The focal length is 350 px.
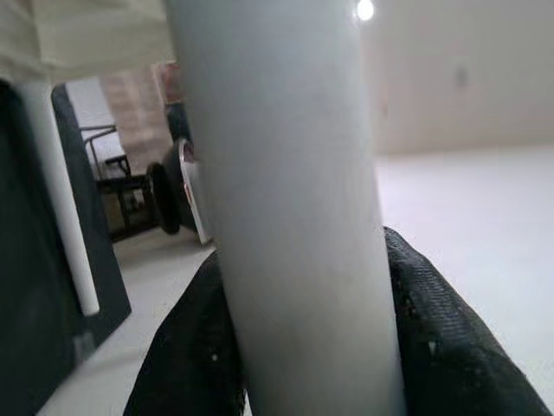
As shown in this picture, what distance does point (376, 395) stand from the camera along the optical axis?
2.39 inches

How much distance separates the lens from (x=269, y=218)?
5.8 cm

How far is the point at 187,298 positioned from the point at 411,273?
42 mm

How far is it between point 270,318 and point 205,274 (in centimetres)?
1.7

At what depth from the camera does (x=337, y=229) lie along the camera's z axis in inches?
2.26

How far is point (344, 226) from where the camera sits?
58mm

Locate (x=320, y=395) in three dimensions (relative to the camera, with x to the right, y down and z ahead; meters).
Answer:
(0.007, 0.033, 0.061)

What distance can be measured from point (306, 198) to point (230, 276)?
0.021m

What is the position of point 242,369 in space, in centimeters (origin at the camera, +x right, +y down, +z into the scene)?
(-0.6, 3.1, 6.5)

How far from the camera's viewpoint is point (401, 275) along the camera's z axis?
65mm

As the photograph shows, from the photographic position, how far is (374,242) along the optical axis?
0.061 metres

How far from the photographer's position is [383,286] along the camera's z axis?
6.2 cm

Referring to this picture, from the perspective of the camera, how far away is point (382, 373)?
6.1cm

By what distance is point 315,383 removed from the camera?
0.061 metres

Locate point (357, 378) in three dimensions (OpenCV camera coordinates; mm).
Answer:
(14, 30, 60)

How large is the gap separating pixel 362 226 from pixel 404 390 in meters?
0.030

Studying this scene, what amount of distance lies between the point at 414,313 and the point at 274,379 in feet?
0.089
